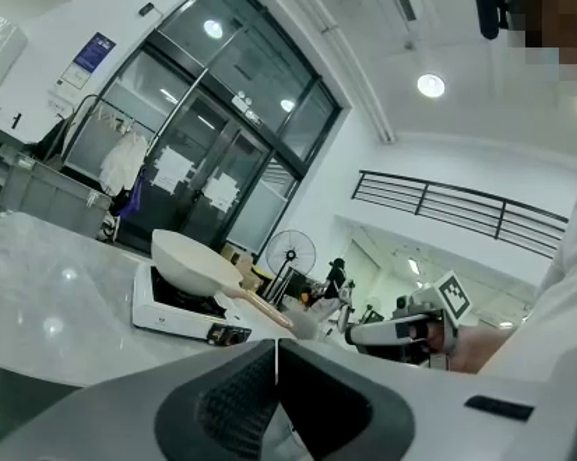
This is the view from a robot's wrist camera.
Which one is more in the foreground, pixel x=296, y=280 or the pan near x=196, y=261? That's the pan near x=196, y=261.
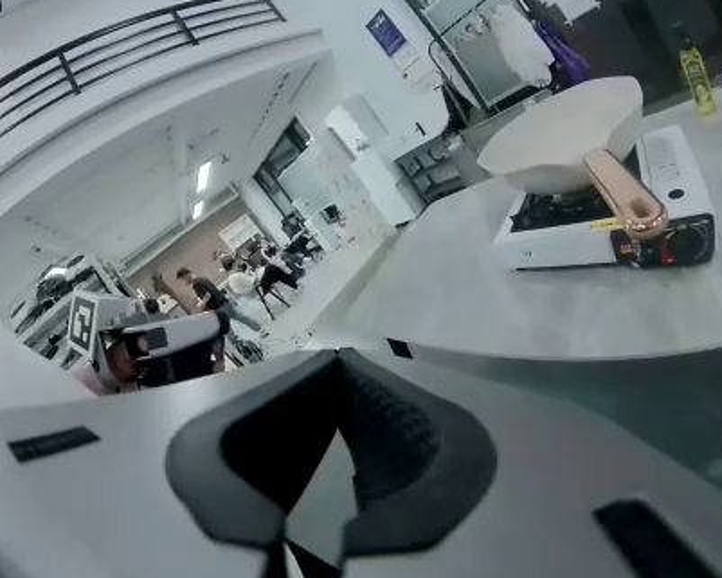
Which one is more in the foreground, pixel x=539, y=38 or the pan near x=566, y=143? That's the pan near x=566, y=143.
